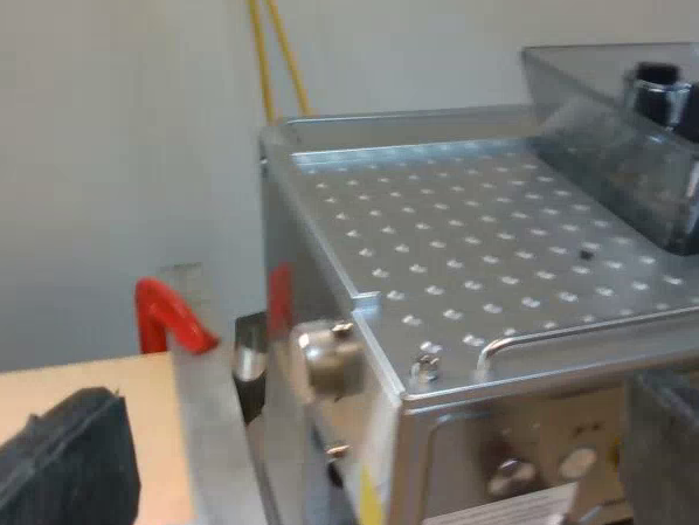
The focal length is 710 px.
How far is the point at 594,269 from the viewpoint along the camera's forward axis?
0.308 m

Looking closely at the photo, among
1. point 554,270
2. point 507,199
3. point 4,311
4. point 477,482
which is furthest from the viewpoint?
point 4,311

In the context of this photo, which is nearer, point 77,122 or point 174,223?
point 77,122

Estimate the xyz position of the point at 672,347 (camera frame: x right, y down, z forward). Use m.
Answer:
(0.122, 0.032, 0.266)

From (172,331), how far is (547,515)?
18.50 inches

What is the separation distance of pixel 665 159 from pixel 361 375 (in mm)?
162

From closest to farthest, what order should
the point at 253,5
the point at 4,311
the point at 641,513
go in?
the point at 641,513, the point at 253,5, the point at 4,311

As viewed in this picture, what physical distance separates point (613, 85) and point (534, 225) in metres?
0.102

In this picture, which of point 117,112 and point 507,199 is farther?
point 117,112

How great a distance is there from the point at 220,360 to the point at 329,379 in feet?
1.245

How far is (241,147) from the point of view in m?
0.800

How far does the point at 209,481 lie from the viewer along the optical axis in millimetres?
548

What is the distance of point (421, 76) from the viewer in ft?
2.642

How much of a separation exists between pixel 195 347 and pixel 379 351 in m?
0.449

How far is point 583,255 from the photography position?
319 millimetres

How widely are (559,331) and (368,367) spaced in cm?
7.3

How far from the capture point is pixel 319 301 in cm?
32.5

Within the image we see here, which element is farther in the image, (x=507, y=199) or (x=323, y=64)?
(x=323, y=64)

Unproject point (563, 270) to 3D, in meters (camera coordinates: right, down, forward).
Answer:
(0.093, 0.004, 0.307)

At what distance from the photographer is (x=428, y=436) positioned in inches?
9.59

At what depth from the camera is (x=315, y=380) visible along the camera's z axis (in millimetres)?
310

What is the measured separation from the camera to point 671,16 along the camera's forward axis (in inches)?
33.40

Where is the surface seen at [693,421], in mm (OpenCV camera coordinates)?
(46, 21, 94)
